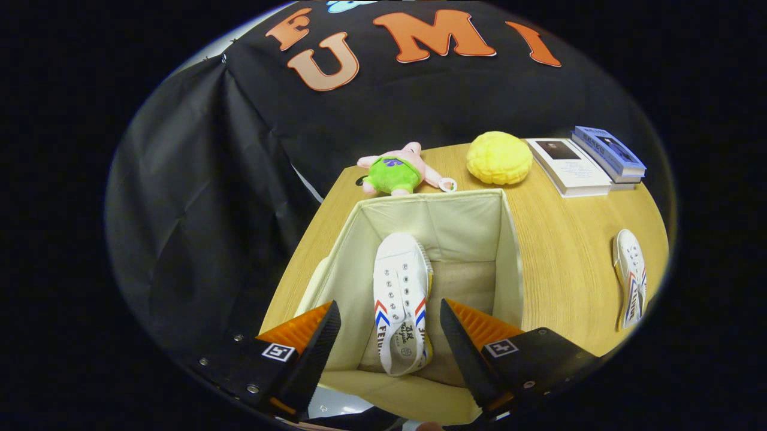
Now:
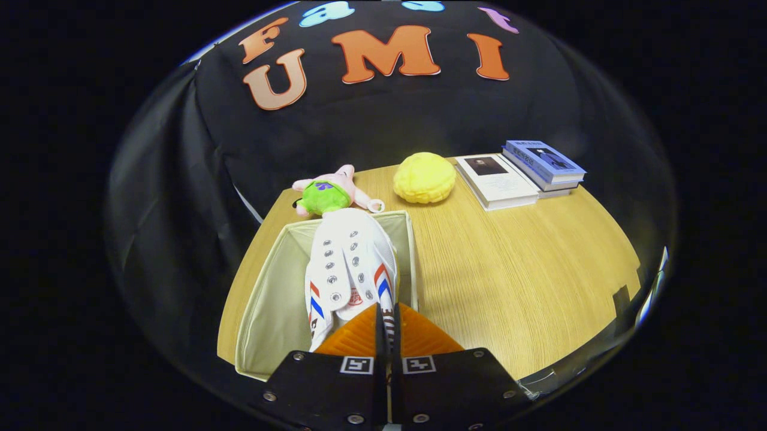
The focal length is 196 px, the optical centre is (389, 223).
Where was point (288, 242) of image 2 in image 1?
[361, 220]
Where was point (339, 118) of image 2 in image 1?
[400, 95]
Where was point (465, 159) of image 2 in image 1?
[536, 141]
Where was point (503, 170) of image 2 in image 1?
[576, 156]
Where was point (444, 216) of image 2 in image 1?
[522, 200]
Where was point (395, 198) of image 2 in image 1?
[468, 177]
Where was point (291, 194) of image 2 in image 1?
[354, 172]
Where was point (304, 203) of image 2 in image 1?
[371, 180]
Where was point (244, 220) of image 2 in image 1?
[303, 199]
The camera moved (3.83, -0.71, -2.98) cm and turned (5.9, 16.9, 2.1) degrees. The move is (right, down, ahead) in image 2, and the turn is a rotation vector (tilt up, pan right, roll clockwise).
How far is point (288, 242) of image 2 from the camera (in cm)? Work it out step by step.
Same point in image 1: (361, 220)
Lens distortion: too large to triangulate
Estimated depth ≈ 27.5 cm
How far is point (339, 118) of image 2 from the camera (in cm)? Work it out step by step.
Same point in image 1: (400, 95)
Lens distortion: too large to triangulate
Estimated depth ≈ 63.3 cm
